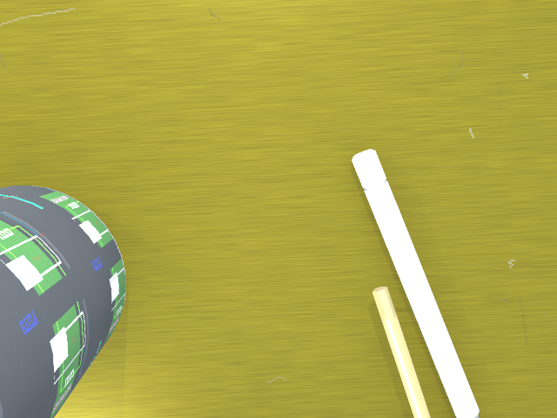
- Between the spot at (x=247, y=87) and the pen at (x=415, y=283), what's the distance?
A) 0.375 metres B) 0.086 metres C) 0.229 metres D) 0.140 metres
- B) 0.086 metres
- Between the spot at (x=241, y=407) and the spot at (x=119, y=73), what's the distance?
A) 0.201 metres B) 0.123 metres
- B) 0.123 metres
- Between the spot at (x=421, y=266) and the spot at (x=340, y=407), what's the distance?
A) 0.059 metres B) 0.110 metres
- A) 0.059 metres
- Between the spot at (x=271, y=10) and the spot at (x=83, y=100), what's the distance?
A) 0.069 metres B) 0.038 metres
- A) 0.069 metres
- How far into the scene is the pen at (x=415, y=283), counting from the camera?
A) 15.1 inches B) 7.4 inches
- B) 7.4 inches
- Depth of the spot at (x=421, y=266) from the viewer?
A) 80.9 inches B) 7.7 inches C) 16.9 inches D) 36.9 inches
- B) 7.7 inches
